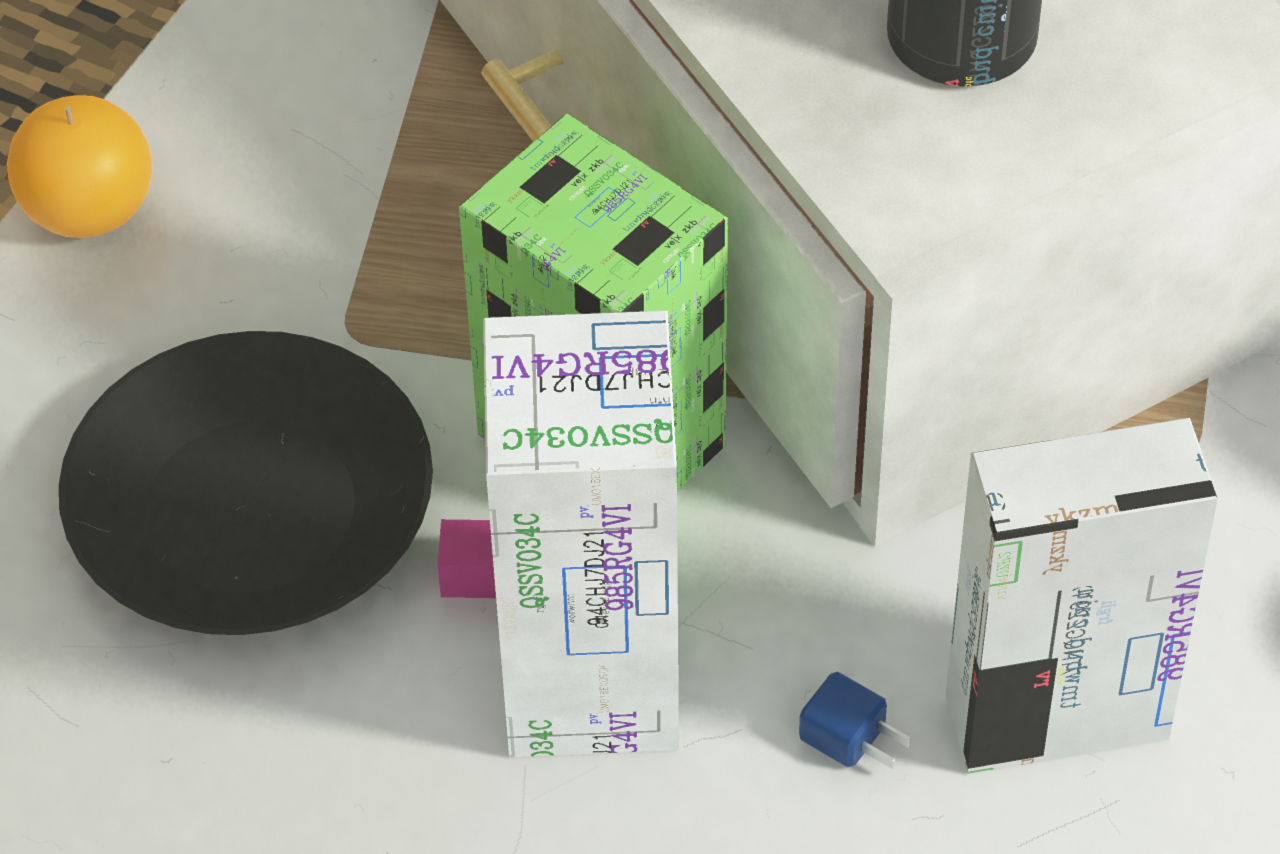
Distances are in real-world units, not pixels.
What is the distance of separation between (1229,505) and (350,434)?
1.306 feet

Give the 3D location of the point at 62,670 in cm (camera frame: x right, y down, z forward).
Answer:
(-25.2, 10.6, 156.9)

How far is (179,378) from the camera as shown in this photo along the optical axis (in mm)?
1641

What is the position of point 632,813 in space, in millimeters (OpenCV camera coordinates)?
(-3, 164, 1522)

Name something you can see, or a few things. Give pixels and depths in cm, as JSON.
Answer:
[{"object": "block", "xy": [466, 559], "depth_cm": 157.0}]

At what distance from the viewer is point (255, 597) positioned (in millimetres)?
1582

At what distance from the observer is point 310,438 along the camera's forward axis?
64.44 inches

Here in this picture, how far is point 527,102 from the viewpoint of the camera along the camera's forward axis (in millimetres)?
1636

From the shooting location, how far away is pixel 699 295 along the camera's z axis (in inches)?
60.00

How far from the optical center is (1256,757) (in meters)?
1.535

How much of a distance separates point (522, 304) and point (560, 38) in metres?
0.174

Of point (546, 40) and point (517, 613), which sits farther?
point (546, 40)

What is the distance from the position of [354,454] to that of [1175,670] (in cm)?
38.7

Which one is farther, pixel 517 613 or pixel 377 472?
pixel 377 472

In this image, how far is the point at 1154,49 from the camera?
1.538 meters

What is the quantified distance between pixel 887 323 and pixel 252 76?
1.440ft

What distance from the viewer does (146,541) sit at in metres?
1.603
